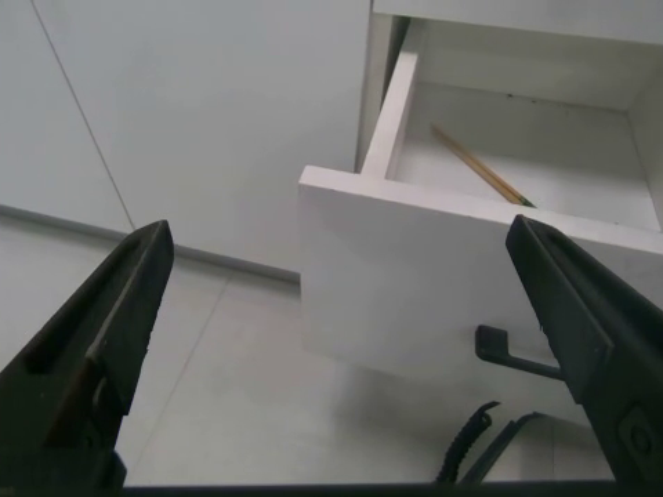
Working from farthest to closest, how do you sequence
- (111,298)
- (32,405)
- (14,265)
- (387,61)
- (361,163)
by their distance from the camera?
(14,265)
(361,163)
(387,61)
(111,298)
(32,405)

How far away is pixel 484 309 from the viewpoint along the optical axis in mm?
311

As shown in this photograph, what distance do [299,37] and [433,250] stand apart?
294 millimetres

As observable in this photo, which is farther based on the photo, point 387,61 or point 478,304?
point 387,61

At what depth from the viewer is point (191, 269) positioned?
88.1cm

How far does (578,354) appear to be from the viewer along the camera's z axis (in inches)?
3.89

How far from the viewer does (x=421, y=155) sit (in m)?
0.56

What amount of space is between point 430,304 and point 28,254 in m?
0.89

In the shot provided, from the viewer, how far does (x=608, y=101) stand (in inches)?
24.83

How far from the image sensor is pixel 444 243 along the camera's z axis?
0.28 metres

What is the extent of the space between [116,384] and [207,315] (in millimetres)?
767

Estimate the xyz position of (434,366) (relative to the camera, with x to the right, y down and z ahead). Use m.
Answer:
(0.084, 0.098, 0.378)

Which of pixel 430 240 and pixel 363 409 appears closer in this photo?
pixel 430 240

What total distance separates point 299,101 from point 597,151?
0.38m

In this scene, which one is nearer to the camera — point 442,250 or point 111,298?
point 111,298

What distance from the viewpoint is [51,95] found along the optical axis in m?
0.59

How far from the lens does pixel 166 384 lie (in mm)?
739

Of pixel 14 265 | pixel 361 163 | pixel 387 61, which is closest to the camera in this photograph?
pixel 387 61

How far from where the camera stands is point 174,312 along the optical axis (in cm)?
82.3

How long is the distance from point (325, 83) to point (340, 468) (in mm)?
539

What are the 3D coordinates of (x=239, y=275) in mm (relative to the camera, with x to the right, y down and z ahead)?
(-182, 52, 877)

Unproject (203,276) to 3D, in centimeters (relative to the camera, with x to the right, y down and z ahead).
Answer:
(-25.2, 5.5, 87.3)

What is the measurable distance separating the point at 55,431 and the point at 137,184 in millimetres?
682
